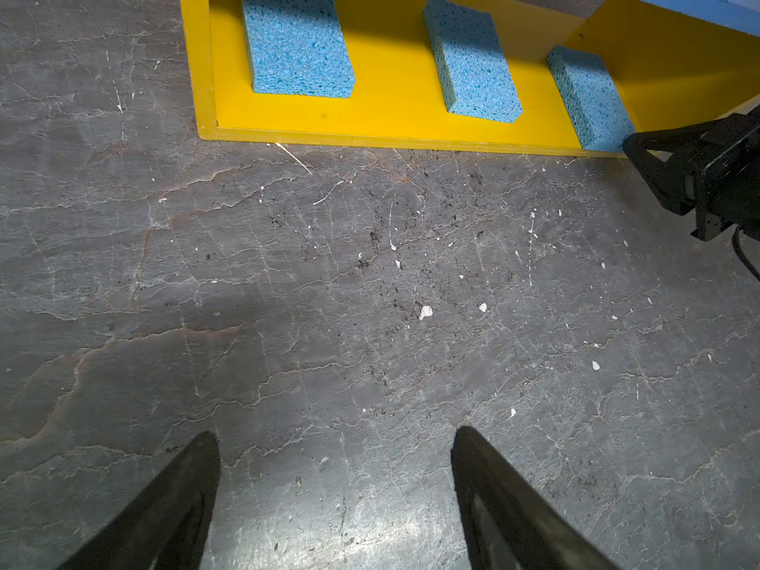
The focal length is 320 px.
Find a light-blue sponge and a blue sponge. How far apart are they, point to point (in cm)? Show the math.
Light-blue sponge: pixel (596, 109), depth: about 33.7 cm
Blue sponge: pixel (295, 40), depth: about 23.6 cm
Difference in the image plane: about 30.5 cm
Depth difference = 33.7 - 23.6 = 10.1 cm
Distance = sqrt(difference in the image plane^2 + depth difference^2) = sqrt(30.5^2 + 10.1^2) = 32.1 cm
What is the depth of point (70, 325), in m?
0.166
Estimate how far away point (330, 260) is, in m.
0.221
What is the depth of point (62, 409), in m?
0.155
